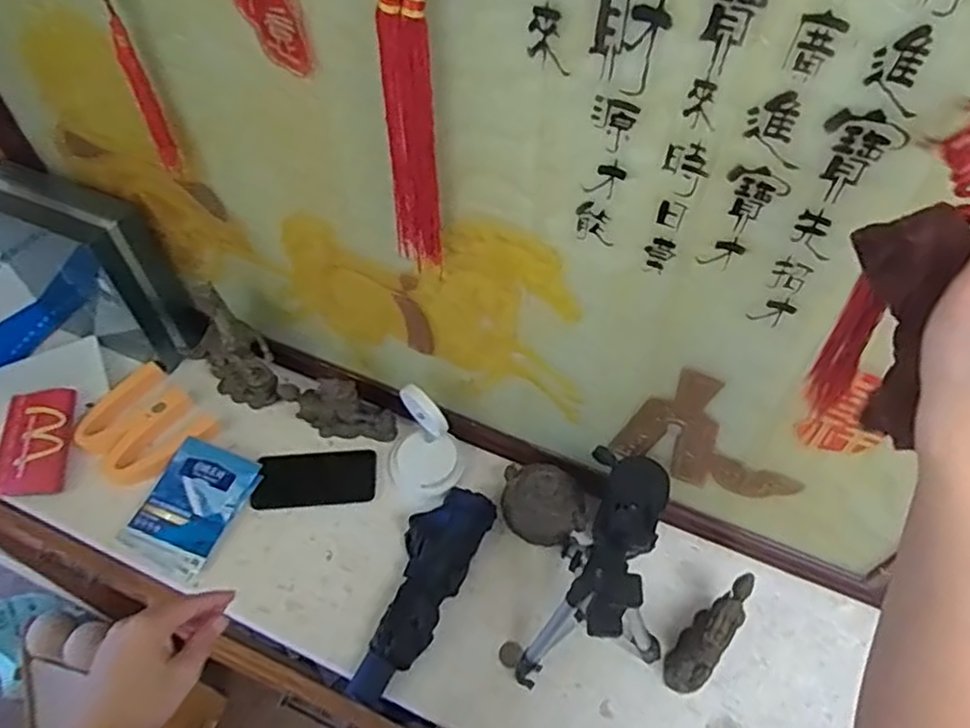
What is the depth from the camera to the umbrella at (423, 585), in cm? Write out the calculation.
Edge pixels: (466, 488), (356, 700)
Physical span across the view: about 28.6 cm
Apparent span = sqrt((466 - 356)^2 + (700 - 488)^2) = 239 px
Focal length: about 690 px
Depth = focal length * physical span / apparent span = 690 * 28.6 / 239 = 82.6 cm
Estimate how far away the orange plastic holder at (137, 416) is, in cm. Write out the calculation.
Edge pixels: (101, 473), (189, 394)
Physical span across the view: about 16.3 cm
Apparent span = sqrt((189 - 101)^2 + (473 - 394)^2) = 118 px
Depth = focal length * physical span / apparent span = 690 * 16.3 / 118 = 95.3 cm
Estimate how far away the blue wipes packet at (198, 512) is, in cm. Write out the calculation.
Edge pixels: (240, 456), (160, 572)
Physical span across the view: about 17.9 cm
Apparent span = sqrt((240 - 160)^2 + (572 - 456)^2) = 141 px
Depth = focal length * physical span / apparent span = 690 * 17.9 / 141 = 87.6 cm
